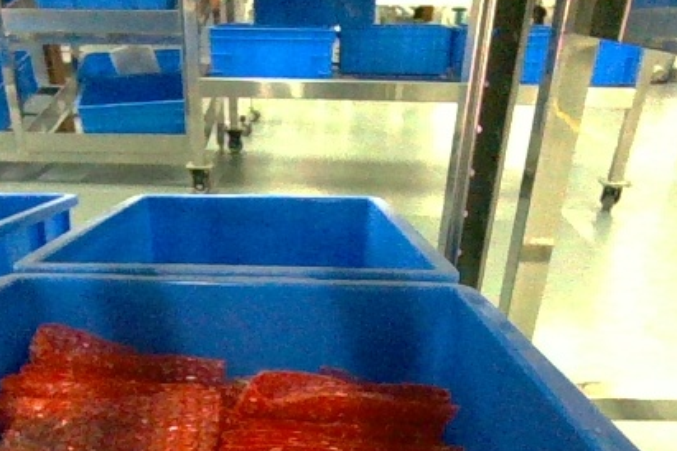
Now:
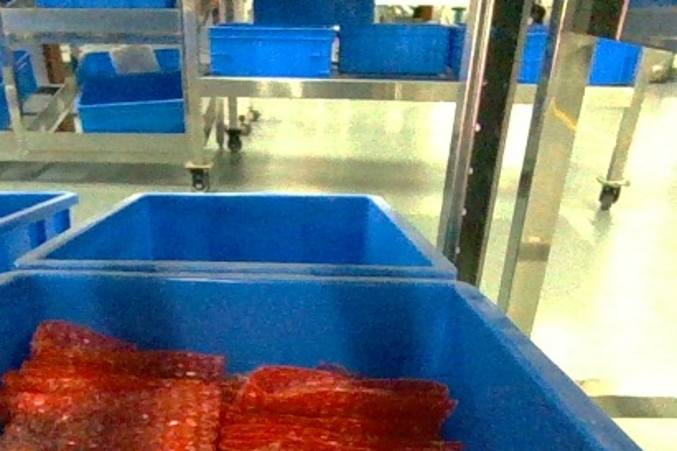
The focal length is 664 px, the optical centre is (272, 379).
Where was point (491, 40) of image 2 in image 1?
[493, 41]
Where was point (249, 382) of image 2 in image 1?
[250, 387]
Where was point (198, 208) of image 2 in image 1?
[198, 209]
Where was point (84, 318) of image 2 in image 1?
[84, 322]
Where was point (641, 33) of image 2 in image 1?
[643, 34]
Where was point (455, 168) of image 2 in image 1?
[457, 169]
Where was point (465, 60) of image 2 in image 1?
[466, 60]
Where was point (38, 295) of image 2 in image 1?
[37, 298]
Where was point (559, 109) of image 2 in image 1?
[561, 110]
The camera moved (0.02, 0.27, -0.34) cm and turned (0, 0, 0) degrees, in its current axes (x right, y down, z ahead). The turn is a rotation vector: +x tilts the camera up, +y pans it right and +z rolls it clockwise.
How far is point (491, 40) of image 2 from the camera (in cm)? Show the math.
In image 1: (493, 41)
Lens distortion: small
Corrected for the turn = (493, 41) rotated by (0, 0, 0) degrees = (493, 41)
Disparity in x = 493 - 491 = 2 px, too small to triangulate
Depth by eye ~ 66.2 cm
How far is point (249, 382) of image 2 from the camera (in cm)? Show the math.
In image 1: (250, 387)
Lens distortion: small
Corrected for the turn = (250, 387) rotated by (0, 0, 0) degrees = (250, 387)
Disparity in y = 387 - 382 = 5 px, too small to triangulate
Depth by eye ~ 40.8 cm
